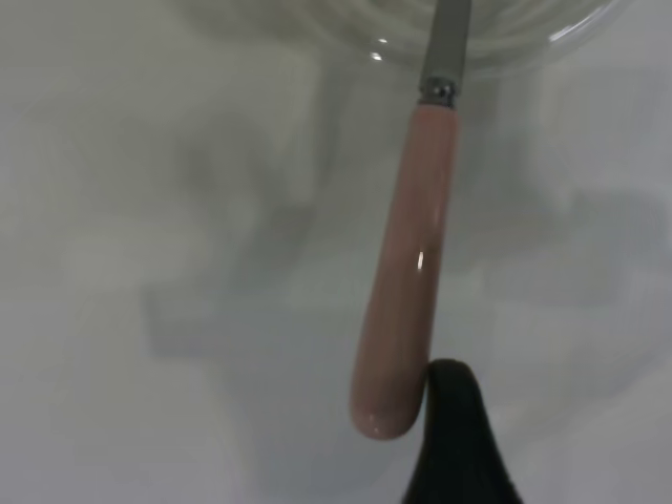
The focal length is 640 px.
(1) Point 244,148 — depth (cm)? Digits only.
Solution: 15
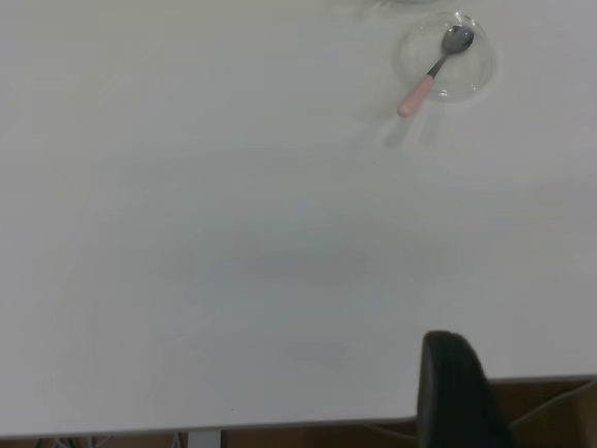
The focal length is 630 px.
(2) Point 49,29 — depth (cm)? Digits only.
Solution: 61
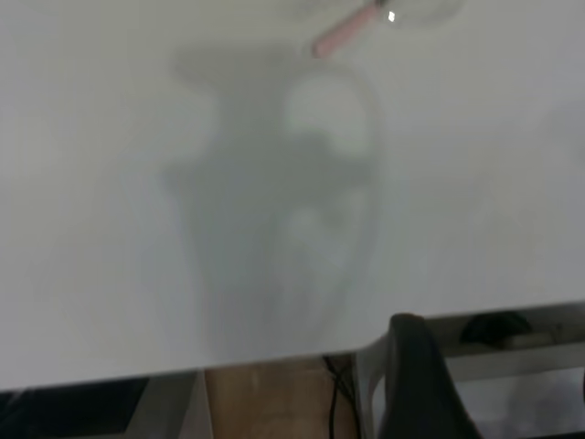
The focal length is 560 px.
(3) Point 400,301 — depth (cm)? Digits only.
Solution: 50
